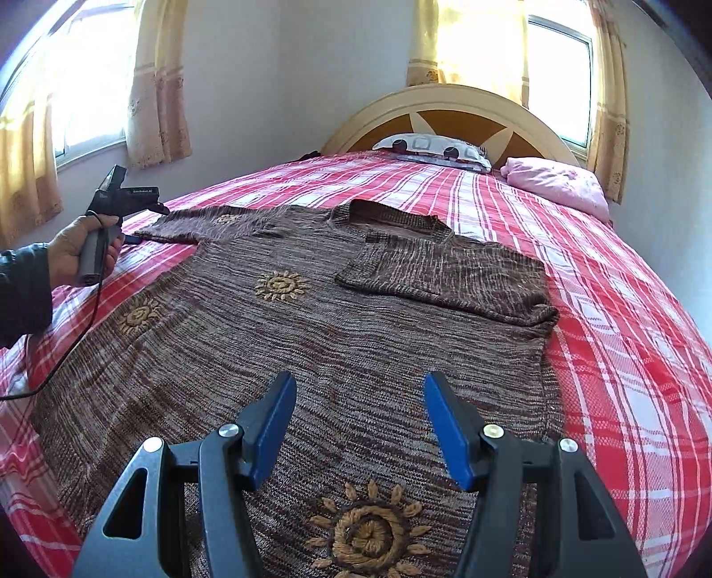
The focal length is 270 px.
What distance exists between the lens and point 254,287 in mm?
254

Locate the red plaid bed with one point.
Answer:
(632, 338)

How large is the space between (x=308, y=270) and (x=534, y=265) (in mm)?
283

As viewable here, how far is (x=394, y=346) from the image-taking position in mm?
191

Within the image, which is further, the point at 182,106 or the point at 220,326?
the point at 182,106

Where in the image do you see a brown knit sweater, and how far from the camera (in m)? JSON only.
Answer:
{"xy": [276, 347], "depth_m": 0.189}

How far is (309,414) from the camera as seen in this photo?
143 millimetres

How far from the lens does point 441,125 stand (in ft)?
4.482

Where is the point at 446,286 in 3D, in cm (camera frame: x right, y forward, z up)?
(8.3, 25.9, 1.8)

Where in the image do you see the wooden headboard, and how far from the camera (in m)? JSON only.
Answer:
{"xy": [450, 105], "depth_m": 1.267}

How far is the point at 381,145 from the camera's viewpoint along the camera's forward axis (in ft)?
4.217

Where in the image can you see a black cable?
(95, 311)

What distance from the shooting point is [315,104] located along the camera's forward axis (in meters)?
1.624

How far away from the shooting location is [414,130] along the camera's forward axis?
1.453 meters

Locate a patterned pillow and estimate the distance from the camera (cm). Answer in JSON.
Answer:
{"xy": [434, 149], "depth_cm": 120.3}

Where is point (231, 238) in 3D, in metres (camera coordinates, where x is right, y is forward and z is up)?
(-0.181, 0.348, 0.094)

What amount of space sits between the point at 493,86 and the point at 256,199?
5.268ft

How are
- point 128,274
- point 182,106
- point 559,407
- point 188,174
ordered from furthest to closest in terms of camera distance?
point 188,174 → point 182,106 → point 128,274 → point 559,407

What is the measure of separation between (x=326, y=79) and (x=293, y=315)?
2.092 meters

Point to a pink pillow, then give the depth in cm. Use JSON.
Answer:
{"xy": [559, 182], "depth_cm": 90.5}

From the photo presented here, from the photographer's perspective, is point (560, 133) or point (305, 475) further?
point (560, 133)

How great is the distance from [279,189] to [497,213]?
0.530 metres

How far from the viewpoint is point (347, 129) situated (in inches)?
63.89
